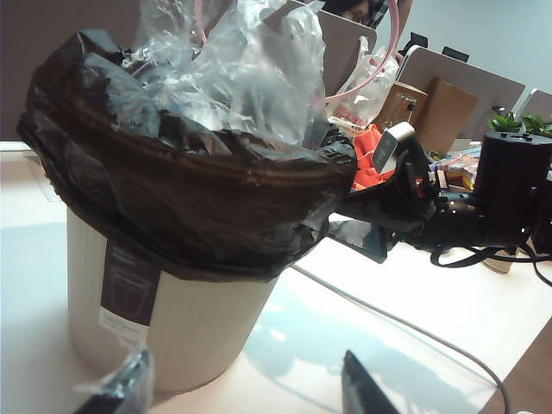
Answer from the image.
How far does point (144, 138) lie from the point of view of this shot? Report lengths in centimetres. The camera depth at point (144, 138) is 22.1 cm.
How far does point (134, 173) lie from the point of view of this shot? Report lengths in centimetres. The camera depth at point (134, 173) is 22.6 cm.
How far does point (116, 141) lie from the point of view of this shot? Report lengths in centimetres. The camera depth at point (116, 141) is 22.3 cm.
How far does point (271, 147) lie from the point of view of this shot? Report lengths in centimetres. The camera depth at point (271, 147) is 24.7 cm.
How far does point (46, 258) lie from the point of view of this shot? Report lengths in centimetres. The camera depth at point (46, 258) is 47.1 cm.
